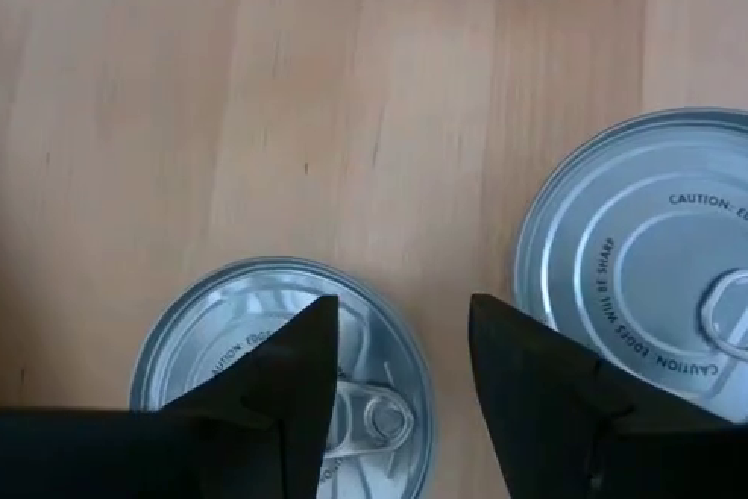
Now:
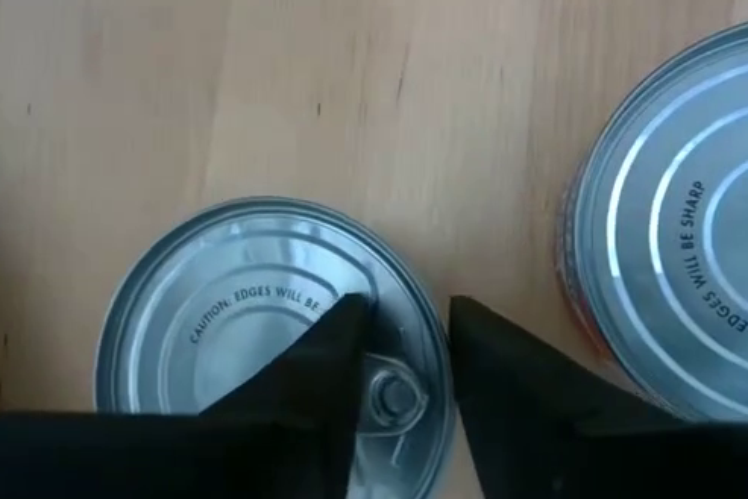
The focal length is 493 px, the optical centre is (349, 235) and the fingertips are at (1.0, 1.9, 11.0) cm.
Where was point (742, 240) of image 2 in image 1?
[645, 283]
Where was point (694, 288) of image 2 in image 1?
[608, 323]
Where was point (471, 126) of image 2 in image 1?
[434, 183]
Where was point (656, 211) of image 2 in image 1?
[578, 261]
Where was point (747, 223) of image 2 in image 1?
[648, 270]
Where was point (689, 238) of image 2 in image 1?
[604, 283]
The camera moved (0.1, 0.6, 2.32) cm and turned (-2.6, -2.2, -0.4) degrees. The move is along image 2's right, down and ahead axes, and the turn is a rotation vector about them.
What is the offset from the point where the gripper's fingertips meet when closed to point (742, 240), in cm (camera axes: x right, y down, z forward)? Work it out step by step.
Match in image 1: (645, 283)
Lens distortion: small
With the camera's turn undone = (645, 283) rotated by (2.6, 2.2, 0.4) degrees = (670, 264)
Shift in x = 670 - 742 = -72 px
Pixels from centre = 670 - 349 = 321 px
Depth = (focal length * move right - pixels from centre * move ahead) / shift = (493 * 0.1 - 321 * 2.32) / (-72) = (49.3 - 744.72) / (-72) = -695.42 / (-72) = 9.7 cm
Right of the camera = (x - centre x) * depth / focal length = (742 - 349) * 9.7 / 493 = 7.7 cm
Down from the camera = (y - centre y) * depth / focal length = (240 - 235) * 9.7 / 493 = 0.1 cm
Offset = (right, down, depth) - fingertips = (7.7, 0.1, 9.7) - (1.0, 1.9, 11.0) = (6.7, -1.8, -1.3) cm
Would the fingertips close on that exact spot? no
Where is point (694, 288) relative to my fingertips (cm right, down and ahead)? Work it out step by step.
Match in image 1: (608, 323)
Lens distortion: small
With the camera's turn undone = (608, 323) rotated by (2.6, 2.2, 0.4) degrees = (630, 304)
Shift in x = 630 - 694 = -64 px
Pixels from centre = 630 - 349 = 281 px
Depth = (focal length * move right - pixels from centre * move ahead) / shift = (493 * 0.1 - 281 * 2.32) / (-64) = (49.3 - 651.92) / (-64) = -602.62 / (-64) = 9.4 cm
Right of the camera = (x - centre x) * depth / focal length = (694 - 349) * 9.4 / 493 = 6.6 cm
Down from the camera = (y - centre y) * depth / focal length = (288 - 235) * 9.4 / 493 = 1.0 cm
Offset = (right, down, depth) - fingertips = (6.6, 1.0, 9.4) - (1.0, 1.9, 11.0) = (5.6, -0.9, -1.6) cm
Would the fingertips close on that exact spot? no
